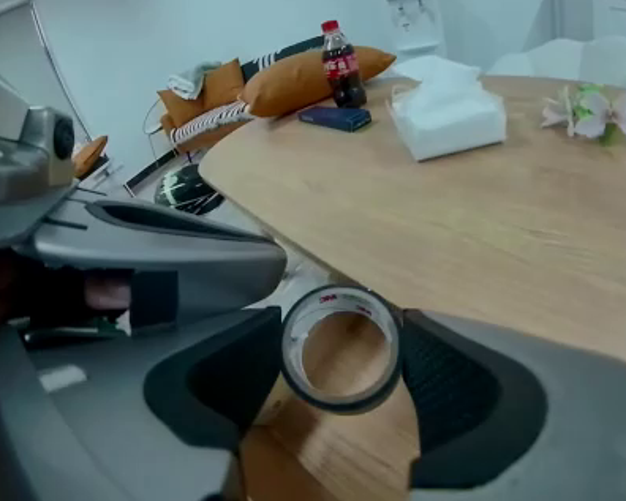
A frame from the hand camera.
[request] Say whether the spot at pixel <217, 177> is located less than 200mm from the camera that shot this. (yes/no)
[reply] no
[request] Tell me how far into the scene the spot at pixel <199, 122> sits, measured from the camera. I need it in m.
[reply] ~1.673m
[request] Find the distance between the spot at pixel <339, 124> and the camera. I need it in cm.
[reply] ~31.4cm
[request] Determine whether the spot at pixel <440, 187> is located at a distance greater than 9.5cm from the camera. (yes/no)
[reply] yes
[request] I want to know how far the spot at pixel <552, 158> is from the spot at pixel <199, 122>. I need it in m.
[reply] ~2.127m
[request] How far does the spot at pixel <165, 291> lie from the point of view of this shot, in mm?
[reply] ~79mm
